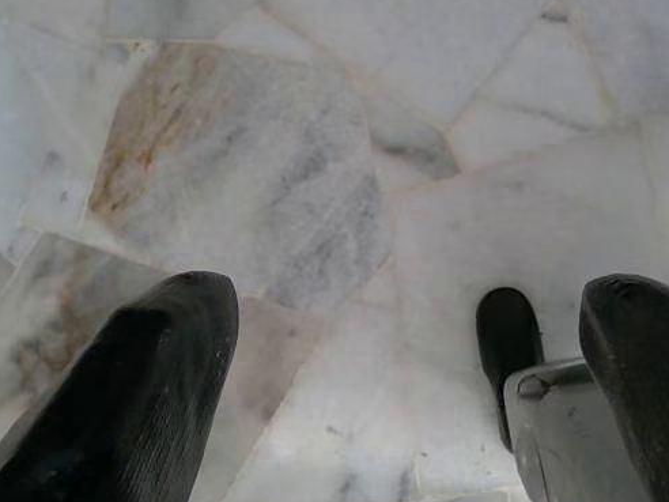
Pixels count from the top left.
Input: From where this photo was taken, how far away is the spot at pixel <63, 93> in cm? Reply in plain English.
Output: From the viewpoint of this photo, the spot at pixel <63, 93> is 85.5 centimetres away.
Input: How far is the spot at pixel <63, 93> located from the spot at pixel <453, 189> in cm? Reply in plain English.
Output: Going straight from the spot at pixel <63, 93> to the spot at pixel <453, 189> covers 60.1 centimetres.
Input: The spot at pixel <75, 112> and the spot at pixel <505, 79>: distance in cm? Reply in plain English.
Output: Measured point to point, the spot at pixel <75, 112> and the spot at pixel <505, 79> are 62.1 centimetres apart.
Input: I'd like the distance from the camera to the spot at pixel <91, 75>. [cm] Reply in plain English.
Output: By my estimate, the spot at pixel <91, 75> is 84.6 centimetres from the camera.
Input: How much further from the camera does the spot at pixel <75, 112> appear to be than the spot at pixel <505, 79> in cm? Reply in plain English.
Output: Along the depth axis, the spot at pixel <75, 112> lies beyond the spot at pixel <505, 79> by 14.6 centimetres.
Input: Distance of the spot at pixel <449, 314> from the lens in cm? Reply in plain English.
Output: From where the picture was taken, the spot at pixel <449, 314> is about 68.2 centimetres away.
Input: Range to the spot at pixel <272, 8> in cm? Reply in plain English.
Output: Measured from the camera, the spot at pixel <272, 8> is 78.4 centimetres away.
